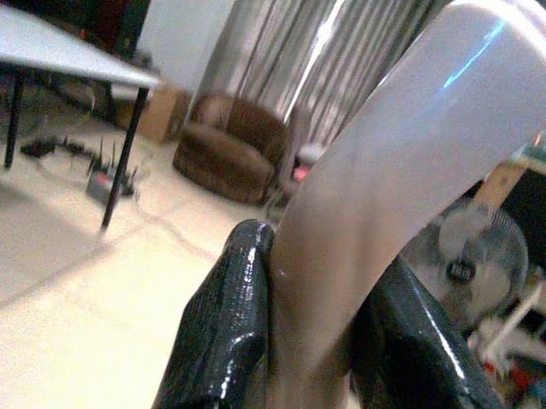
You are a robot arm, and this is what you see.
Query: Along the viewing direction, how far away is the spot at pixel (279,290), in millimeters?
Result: 68 mm
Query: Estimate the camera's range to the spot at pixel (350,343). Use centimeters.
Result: 6.7 cm
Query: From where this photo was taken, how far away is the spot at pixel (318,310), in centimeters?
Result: 6.4 cm
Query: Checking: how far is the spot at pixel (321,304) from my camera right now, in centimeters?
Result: 6.4 cm
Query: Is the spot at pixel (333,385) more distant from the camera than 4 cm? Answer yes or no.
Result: yes
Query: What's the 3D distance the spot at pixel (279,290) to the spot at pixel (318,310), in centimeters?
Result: 0.9 cm
